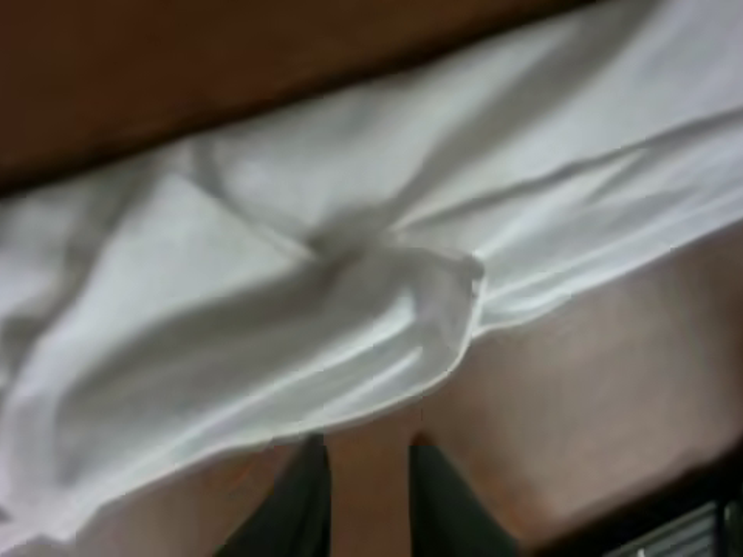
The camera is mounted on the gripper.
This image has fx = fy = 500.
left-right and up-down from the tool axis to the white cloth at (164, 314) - 0.09 metres left and 0.03 metres down
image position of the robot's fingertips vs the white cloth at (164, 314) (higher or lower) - lower
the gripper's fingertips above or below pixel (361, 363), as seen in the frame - below
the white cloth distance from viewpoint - 0.21 metres
